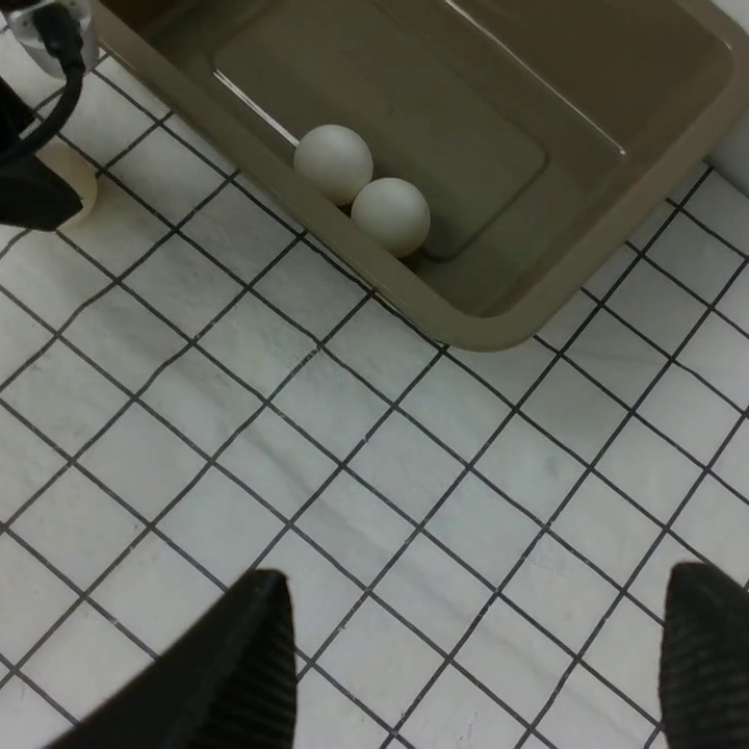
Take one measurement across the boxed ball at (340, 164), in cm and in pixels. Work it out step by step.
Actual span ≈ 3.8 cm
Opposite edges: (305, 134), (364, 185)
Span in pixels = √((364 − 305)² + (185 − 134)²) = 78 px
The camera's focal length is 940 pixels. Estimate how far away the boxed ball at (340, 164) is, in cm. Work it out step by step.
Depth = focal length × actual span ÷ span in pixels = 940 × 3.8 ÷ 78 = 45.8 cm
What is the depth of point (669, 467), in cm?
48.3
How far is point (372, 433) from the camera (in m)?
0.462
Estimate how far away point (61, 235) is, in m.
0.468
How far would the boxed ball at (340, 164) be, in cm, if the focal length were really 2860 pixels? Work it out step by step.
Depth = focal length × actual span ÷ span in pixels = 2860 × 3.8 ÷ 78 = 139.3 cm
